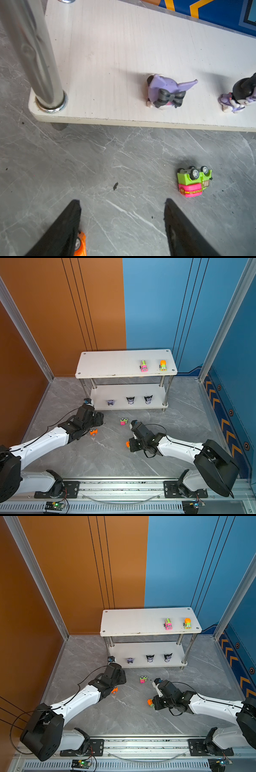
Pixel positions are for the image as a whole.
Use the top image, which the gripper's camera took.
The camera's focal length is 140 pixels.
how far forward must the claw go to be level with the green-pink car at 194,180
Give it in centimeters.
Something like 9.1 cm.

Where does the green-pink car at 194,180 sit laterally compared with the fingertips? Give it in centimeters.
It's 10.7 cm to the right.

